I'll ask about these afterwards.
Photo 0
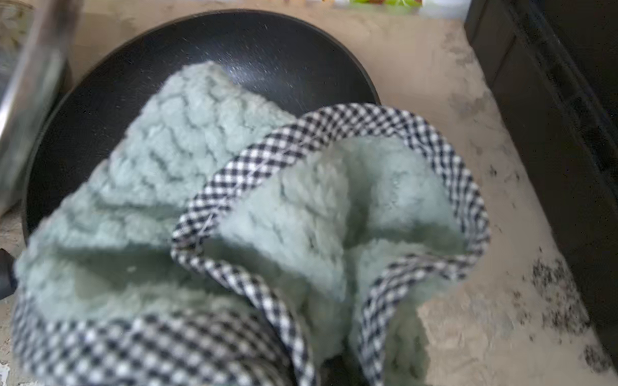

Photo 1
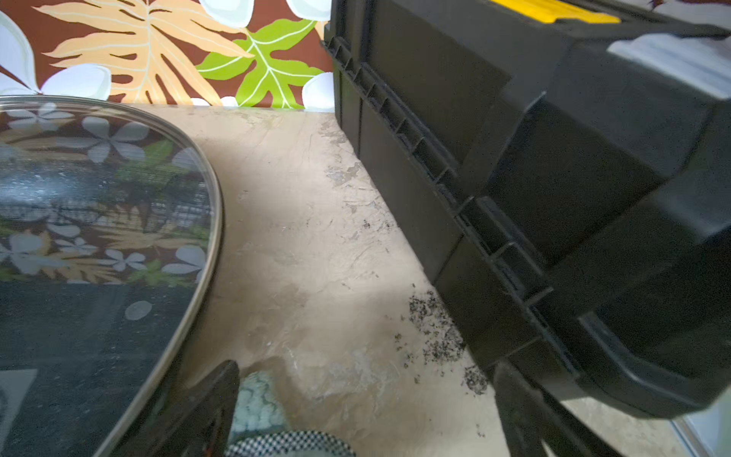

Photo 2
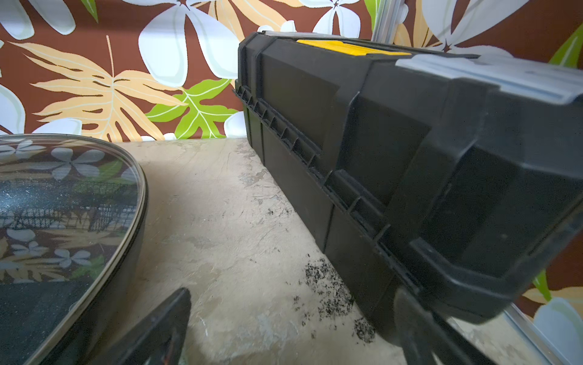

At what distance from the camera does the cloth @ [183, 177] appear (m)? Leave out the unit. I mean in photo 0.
0.084
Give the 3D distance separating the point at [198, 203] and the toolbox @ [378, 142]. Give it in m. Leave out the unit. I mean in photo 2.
0.251
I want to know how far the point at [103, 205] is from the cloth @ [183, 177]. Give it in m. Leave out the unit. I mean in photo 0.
0.019
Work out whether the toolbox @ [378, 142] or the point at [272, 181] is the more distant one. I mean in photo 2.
point at [272, 181]
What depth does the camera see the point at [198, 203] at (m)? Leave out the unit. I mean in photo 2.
0.288
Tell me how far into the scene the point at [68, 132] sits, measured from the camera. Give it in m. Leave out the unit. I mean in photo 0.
0.322
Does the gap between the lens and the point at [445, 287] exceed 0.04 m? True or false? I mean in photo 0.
True.
